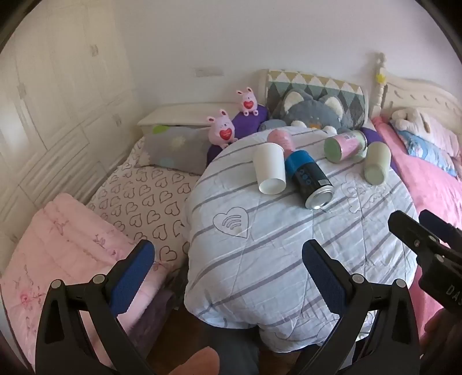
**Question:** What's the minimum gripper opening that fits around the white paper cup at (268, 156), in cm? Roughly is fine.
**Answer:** 6 cm.

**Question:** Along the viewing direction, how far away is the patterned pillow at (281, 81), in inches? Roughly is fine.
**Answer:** 36 in.

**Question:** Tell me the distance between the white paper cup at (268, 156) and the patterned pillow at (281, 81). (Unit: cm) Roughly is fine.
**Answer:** 90 cm.

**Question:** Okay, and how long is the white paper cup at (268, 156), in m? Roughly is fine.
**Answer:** 0.10 m.

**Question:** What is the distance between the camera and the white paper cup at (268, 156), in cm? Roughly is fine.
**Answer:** 33 cm.

